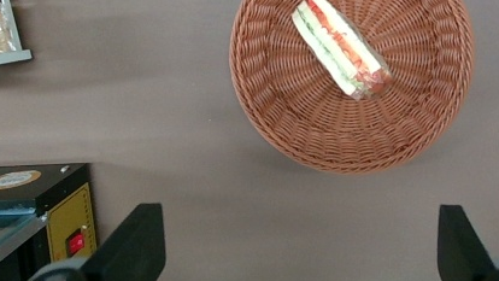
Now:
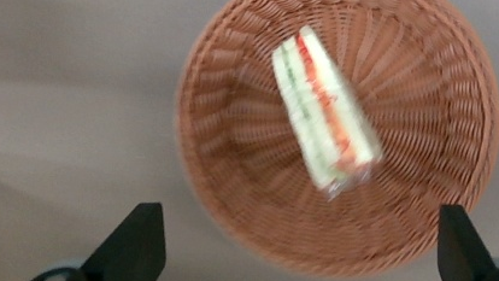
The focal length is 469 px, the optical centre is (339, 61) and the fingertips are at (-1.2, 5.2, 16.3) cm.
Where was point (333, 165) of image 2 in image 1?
[354, 77]
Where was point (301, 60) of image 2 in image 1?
[314, 15]
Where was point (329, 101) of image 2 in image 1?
[341, 37]
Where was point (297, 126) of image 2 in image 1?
[321, 59]
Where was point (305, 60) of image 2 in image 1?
[317, 14]
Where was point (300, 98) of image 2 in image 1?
[320, 40]
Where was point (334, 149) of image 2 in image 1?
[353, 66]
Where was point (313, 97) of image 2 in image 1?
[329, 37]
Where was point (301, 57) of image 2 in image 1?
[314, 12]
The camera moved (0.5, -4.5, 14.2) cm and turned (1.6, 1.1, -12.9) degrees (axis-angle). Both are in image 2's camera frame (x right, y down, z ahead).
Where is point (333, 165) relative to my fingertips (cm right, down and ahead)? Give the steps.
In image 1: (354, 77)
Lens distortion: small
Without the rotation = (354, 77) rotated by (-1.6, -1.1, 12.9) degrees = (340, 92)
Shift in y = 92 − 165 = -73 px
Pixels from centre = 92 − 61 = 31 px
Depth = (focal length × move down − pixels from centre × move ahead) ÷ shift = (469 × (-4.5) − 31 × 14.2) ÷ (-73) = (-2110.5 − 440.2) ÷ (-73) = -2550.7 ÷ (-73) = 34.9 cm
Right of the camera = (x − centre x) × depth ÷ focal length = (333 − 339) × 34.9 ÷ 469 = -0.4 cm
Down from the camera = (y − centre y) × depth ÷ focal length = (165 − 61) × 34.9 ÷ 469 = 7.7 cm
From the fingertips = (right, down, depth) − fingertips = (-0.4, 7.7, 34.9) − (-1.2, 5.2, 16.3) = (0.8, 2.5, 18.6) cm
Between the fingers? no
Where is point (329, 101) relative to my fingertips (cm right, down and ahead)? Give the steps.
In image 1: (341, 37)
Lens distortion: small
Without the rotation = (341, 37) rotated by (-1.6, -1.1, 12.9) degrees = (336, 50)
Shift in y = 50 − 101 = -51 px
Pixels from centre = 50 − 61 = -11 px
Depth = (focal length × move down − pixels from centre × move ahead) ÷ shift = (469 × (-4.5) − (-11) × 14.2) ÷ (-51) = (-2110.5 − (-156.2)) ÷ (-51) = -1954.3 ÷ (-51) = 38.3 cm
Right of the camera = (x − centre x) × depth ÷ focal length = (329 − 339) × 38.3 ÷ 469 = -0.8 cm
Down from the camera = (y − centre y) × depth ÷ focal length = (101 − 61) × 38.3 ÷ 469 = 3.3 cm
From the fingertips = (right, down, depth) − fingertips = (-0.8, 3.3, 38.3) − (-1.2, 5.2, 16.3) = (0.4, -1.9, 22.0) cm
Between the fingers? no
